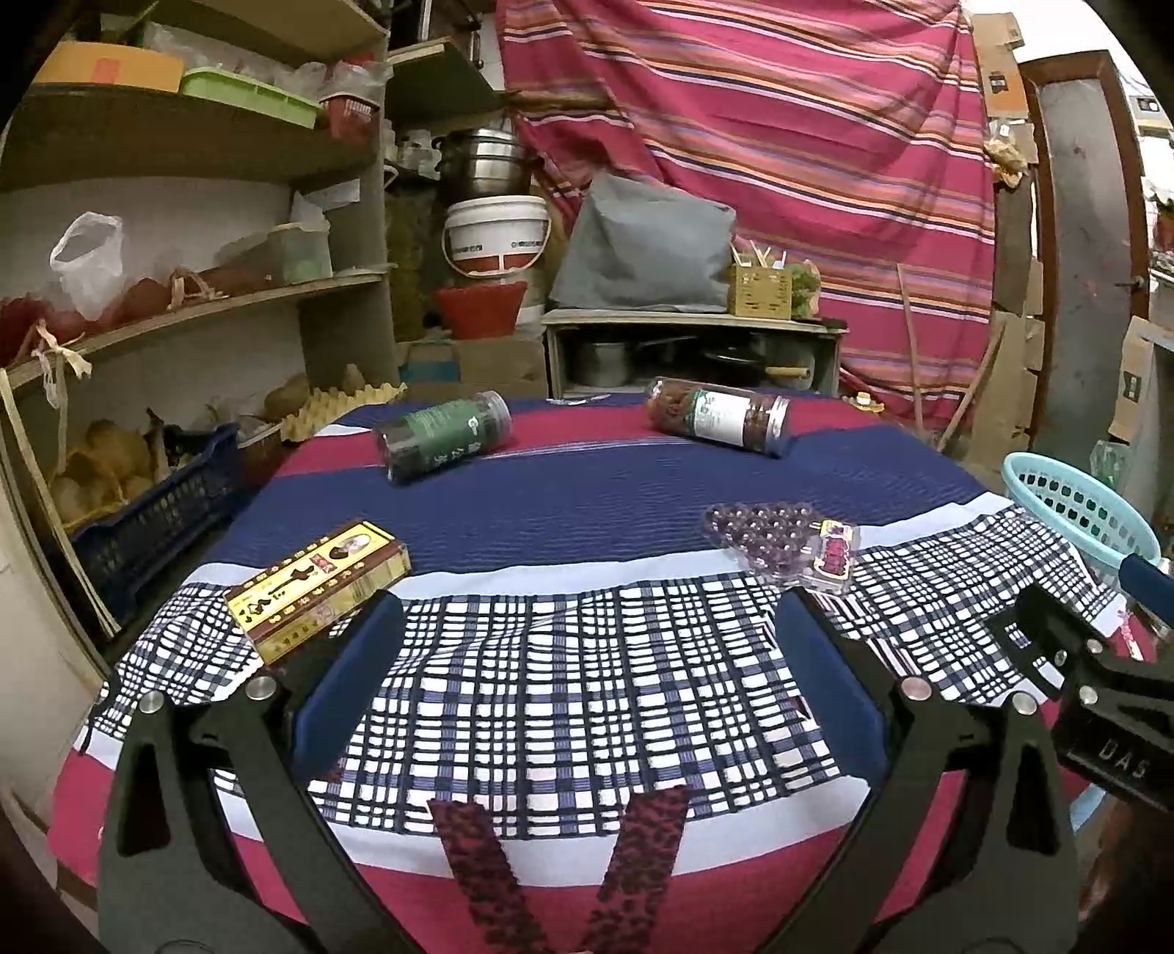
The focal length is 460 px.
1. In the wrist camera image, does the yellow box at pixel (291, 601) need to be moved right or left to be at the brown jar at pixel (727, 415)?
Right.
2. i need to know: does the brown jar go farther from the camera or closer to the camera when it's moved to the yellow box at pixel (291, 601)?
Closer.
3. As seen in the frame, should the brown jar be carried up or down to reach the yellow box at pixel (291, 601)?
Down.
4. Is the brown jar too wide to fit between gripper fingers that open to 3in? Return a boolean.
False
